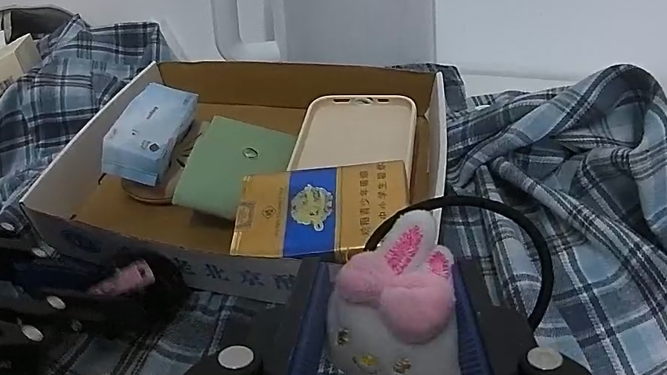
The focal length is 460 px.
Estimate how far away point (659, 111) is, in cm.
22.3
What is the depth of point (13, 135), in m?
0.31
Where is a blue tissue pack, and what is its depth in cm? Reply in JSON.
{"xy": [139, 145], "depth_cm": 24.7}
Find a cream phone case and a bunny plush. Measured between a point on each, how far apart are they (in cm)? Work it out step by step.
Cream phone case: pixel (346, 129), depth: about 29.2 cm
Bunny plush: pixel (391, 309), depth: about 9.9 cm
Difference across the image: about 5.7 cm
Depth difference = 29.2 - 9.9 = 19.3 cm
Distance = sqrt(difference across the image^2 + depth difference^2) = sqrt(5.7^2 + 19.3^2) = 20.1 cm
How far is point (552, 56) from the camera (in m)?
0.47
